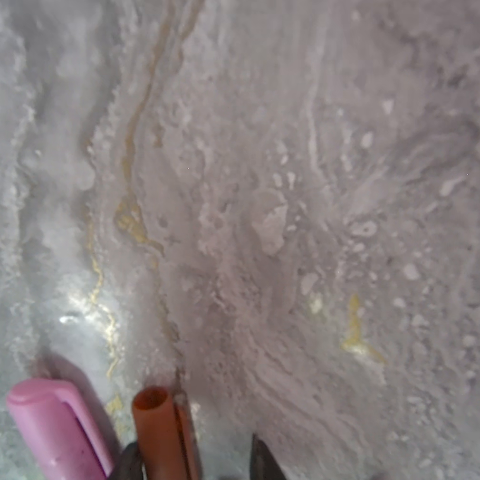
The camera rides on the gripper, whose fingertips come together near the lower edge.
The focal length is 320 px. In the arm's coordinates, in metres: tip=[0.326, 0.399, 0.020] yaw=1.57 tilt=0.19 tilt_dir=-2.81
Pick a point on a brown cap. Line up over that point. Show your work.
Brown cap: at (166, 463)
Going straight down, the gripper lands at: (190, 459)
Error right in the picture ≈ -0.007 m
Error up in the picture ≈ 0.003 m
Picture right, in the arm's axes = (cos(yaw), sin(yaw)) = (cos(1.57), sin(1.57)) = (0.001, 1.000)
Picture up, in the arm's axes = (-sin(yaw), cos(yaw)) = (-1.000, 0.001)
Move = error right × picture right + error up × picture up = -0.007 × (0.001, 1.000) + 0.003 × (-1.000, 0.001) = (-0.003, -0.007) m
Goal = tip + move = (0.326, 0.399) + (-0.003, -0.007) = (0.323, 0.392) m
Length of the move = √((-0.003)² + (-0.007)²) = 0.008 m
Lined up before the move (within 0.02 m)? 0.008 < 0.02, so yes
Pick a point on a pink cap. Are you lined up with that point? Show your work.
Pink cap: at (61, 443)
Going straight down, the gripper lands at: (190, 459)
Error right in the picture ≈ -0.035 m
Error up in the picture ≈ 0.009 m
Picture right, in the arm's axes = (cos(yaw), sin(yaw)) = (cos(1.57), sin(1.57)) = (0.001, 1.000)
Picture up, in the arm's axes = (-sin(yaw), cos(yaw)) = (-1.000, 0.001)
Move = error right × picture right + error up × picture up = -0.035 × (0.001, 1.000) + 0.009 × (-1.000, 0.001) = (-0.009, -0.035) m
Goal = tip + move = (0.326, 0.399) + (-0.009, -0.035) = (0.317, 0.364) m
Length of the move = √((-0.009)² + (-0.035)²) = 0.036 m
Lined up (within 0.02 m)? 0.036 ≥ 0.02, so no
